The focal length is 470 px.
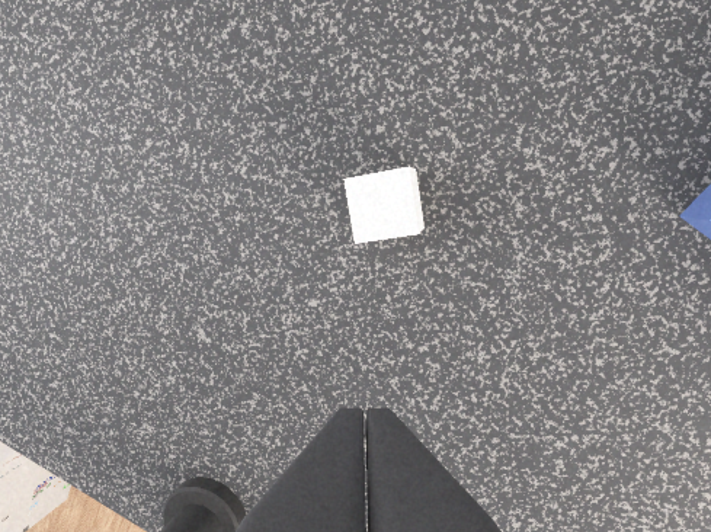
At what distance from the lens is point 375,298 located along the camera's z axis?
414 millimetres

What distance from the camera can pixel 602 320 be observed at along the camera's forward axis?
0.375 meters

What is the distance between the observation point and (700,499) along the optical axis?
38.0cm

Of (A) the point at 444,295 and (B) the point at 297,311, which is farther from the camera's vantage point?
(B) the point at 297,311

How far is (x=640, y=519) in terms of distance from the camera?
0.393m

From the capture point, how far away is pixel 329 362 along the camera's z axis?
434mm

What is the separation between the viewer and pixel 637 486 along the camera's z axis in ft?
1.277

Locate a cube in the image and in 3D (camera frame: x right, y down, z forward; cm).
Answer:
(384, 205), at (2.1, -4.4, 35.0)

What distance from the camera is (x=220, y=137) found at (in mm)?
422

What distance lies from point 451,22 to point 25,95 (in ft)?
1.336

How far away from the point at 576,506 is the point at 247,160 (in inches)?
16.49

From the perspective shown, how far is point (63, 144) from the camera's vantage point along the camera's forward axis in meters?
0.460

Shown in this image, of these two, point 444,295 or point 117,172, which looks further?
point 117,172

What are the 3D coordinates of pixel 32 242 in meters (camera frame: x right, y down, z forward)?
(-0.338, -0.025, 0.488)

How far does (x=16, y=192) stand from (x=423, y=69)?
424 mm

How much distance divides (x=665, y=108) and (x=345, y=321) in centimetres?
29.5

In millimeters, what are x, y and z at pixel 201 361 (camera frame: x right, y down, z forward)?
(-155, 96, 465)
